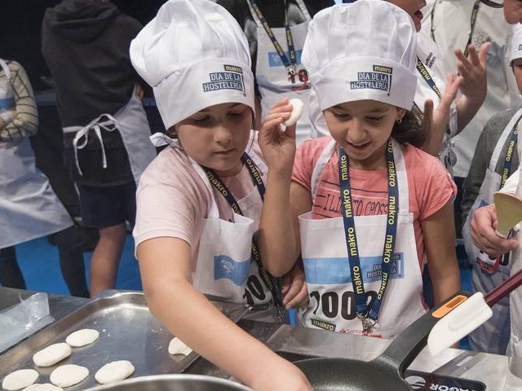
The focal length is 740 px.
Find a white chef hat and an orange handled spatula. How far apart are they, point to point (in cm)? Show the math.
White chef hat: pixel (192, 58), depth ≈ 109.8 cm
Orange handled spatula: pixel (481, 304), depth ≈ 86.0 cm
Gap across the image ≈ 51.4 cm
Depth gap = 109.8 − 86.0 = 23.8 cm
Total distance = √(gap across the image² + depth gap²) = √(51.4² + 23.8²) = 56.6 cm
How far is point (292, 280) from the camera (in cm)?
126.4
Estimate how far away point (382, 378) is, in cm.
88.8
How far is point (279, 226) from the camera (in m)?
1.18
